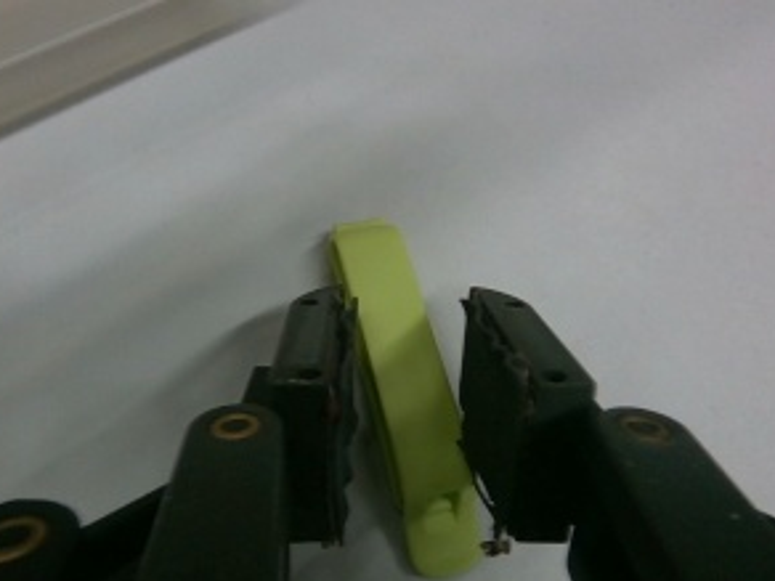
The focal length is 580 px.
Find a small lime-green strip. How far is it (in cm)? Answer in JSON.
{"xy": [402, 386], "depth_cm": 8.9}
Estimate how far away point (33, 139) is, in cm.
11.5
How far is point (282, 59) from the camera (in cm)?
13.0
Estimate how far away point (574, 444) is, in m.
0.071
